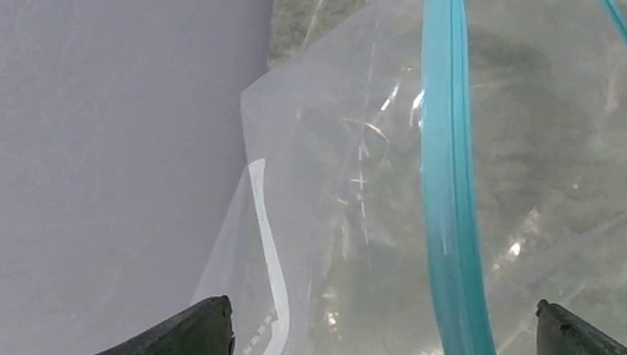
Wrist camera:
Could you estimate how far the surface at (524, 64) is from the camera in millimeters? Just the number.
233
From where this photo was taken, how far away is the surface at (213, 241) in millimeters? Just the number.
500
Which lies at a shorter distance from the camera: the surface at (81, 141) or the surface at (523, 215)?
surface at (523, 215)
